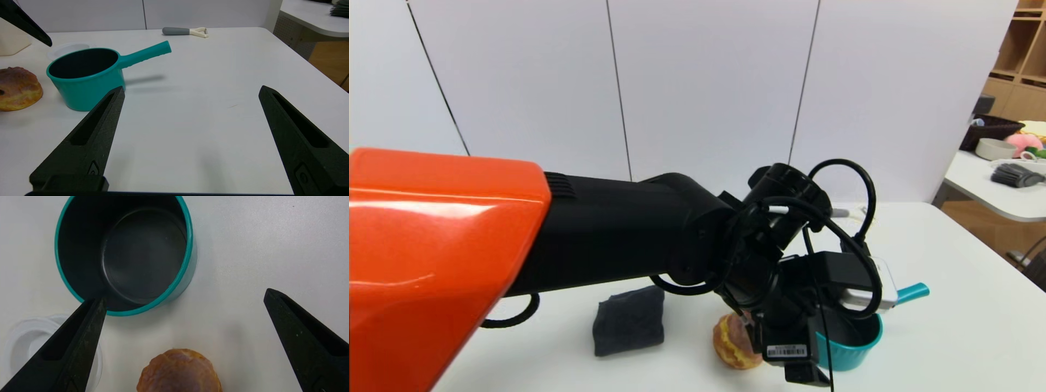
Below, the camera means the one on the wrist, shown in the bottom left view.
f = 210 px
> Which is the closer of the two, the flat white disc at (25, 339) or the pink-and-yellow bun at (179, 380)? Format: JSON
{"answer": "pink-and-yellow bun"}
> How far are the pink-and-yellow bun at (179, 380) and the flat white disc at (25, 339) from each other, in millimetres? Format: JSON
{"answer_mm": 180}
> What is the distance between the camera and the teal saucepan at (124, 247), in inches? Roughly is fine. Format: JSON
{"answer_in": 9}
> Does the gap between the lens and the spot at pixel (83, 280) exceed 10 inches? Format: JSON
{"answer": false}
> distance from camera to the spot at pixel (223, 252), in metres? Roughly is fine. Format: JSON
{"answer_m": 0.21}
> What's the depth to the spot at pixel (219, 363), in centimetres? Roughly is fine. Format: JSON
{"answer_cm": 21}
